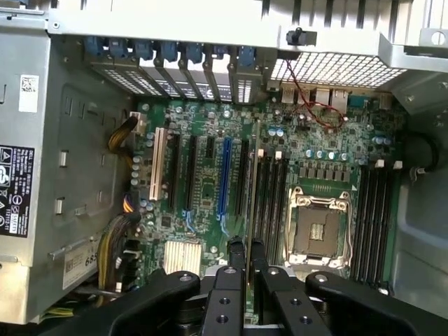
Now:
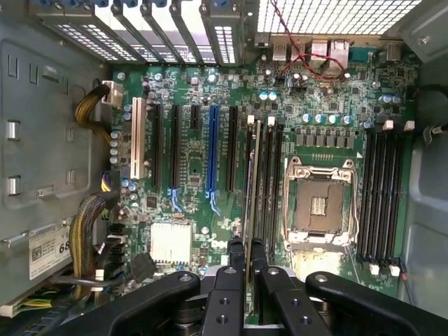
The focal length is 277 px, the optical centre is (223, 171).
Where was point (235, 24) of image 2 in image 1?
[256, 79]
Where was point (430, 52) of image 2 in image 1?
[415, 108]
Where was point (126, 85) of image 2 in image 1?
[149, 115]
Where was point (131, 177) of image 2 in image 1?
[150, 198]
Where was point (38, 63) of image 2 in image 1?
[85, 100]
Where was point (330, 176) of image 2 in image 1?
[328, 205]
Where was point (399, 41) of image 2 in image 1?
[390, 94]
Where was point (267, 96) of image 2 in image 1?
[275, 133]
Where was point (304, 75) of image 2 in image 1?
[308, 116]
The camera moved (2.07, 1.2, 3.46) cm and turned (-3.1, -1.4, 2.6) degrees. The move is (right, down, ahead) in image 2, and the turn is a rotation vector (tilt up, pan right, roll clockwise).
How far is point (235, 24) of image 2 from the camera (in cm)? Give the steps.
Match in image 1: (256, 79)
Lens distortion: small
Corrected for the turn = (256, 79) rotated by (3.1, 1.4, -2.6) degrees = (259, 60)
Disparity in y = 60 - 24 = 36 px
Pixels from centre = 60 - 171 = -111 px
Depth = (focal length * move down - pixels from centre * move ahead) / disparity = (277 * 1.2 - (-111) * 3.46) / 36 = (332.4 - (-384.06)) / 36 = 716.46 / 36 = 19.9 cm
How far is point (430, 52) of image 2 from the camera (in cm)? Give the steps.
Match in image 1: (415, 108)
Lens distortion: small
Corrected for the turn = (415, 108) rotated by (3.1, 1.4, -2.6) degrees = (425, 82)
Disparity in y = 82 - 52 = 30 px
Pixels from centre = 82 - 171 = -89 px
Depth = (focal length * move down - pixels from centre * move ahead) / disparity = (277 * 1.2 - (-89) * 3.46) / 30 = (332.4 - (-307.94)) / 30 = 640.34 / 30 = 21.3 cm
